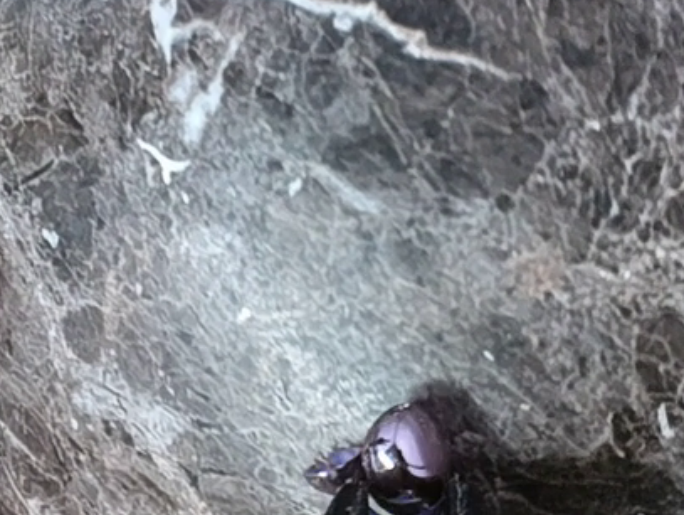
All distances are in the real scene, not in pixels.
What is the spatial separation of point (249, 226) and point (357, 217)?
25 millimetres

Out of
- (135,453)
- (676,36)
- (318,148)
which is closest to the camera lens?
(676,36)

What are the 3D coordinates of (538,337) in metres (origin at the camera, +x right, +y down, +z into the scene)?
(0.035, 0.015, 0.098)

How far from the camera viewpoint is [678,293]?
88 millimetres

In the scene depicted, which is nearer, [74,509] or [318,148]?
[318,148]

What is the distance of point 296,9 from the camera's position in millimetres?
118

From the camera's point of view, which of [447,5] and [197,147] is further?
[197,147]

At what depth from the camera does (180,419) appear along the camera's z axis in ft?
0.424

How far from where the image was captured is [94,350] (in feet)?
0.461

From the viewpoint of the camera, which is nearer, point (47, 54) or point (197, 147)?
point (197, 147)

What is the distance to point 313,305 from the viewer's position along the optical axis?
4.54 inches

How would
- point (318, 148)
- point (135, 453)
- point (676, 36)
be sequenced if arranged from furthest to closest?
point (135, 453) > point (318, 148) > point (676, 36)

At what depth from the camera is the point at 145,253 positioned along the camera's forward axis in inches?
5.25

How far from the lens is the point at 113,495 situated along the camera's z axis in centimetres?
14.0

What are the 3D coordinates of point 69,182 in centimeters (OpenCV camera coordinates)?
(-7.5, -1.9, 14.5)

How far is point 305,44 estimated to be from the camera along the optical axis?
4.60 inches

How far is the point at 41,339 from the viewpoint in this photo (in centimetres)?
15.0

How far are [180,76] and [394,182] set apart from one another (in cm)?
6.0

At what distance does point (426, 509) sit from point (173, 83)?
0.108 metres

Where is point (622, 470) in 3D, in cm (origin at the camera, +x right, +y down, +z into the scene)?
(5.0, 4.0, 9.1)

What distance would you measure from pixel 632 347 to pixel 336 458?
0.199 feet

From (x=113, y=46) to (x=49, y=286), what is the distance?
6.8 cm
